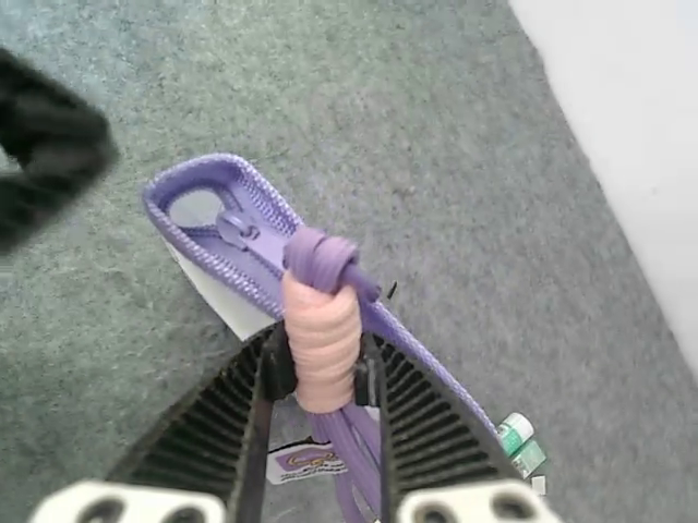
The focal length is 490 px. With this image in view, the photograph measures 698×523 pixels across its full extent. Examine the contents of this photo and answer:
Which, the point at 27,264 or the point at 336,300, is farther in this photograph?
the point at 27,264

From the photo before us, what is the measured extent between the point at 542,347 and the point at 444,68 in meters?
0.21

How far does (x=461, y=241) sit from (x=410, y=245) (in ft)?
0.13

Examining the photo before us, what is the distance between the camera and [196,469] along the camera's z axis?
85 millimetres

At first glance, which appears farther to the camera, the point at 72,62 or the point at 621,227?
the point at 621,227

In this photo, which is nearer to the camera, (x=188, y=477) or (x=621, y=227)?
(x=188, y=477)

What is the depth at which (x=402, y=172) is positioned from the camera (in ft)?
1.12

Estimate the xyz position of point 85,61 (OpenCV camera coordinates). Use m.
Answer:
(-0.151, -0.115, 0.290)

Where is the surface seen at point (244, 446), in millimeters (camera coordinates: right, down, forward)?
(-18, 35, 93)

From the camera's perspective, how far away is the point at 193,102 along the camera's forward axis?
0.30m

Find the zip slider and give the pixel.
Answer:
(237, 229)

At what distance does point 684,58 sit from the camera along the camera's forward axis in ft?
1.07

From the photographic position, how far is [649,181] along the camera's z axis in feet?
1.25

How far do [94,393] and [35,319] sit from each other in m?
0.05

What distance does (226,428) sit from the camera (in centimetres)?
9.7

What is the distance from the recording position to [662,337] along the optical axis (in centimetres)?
40.6

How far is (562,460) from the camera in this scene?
0.35 metres

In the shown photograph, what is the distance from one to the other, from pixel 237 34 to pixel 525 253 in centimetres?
24.8
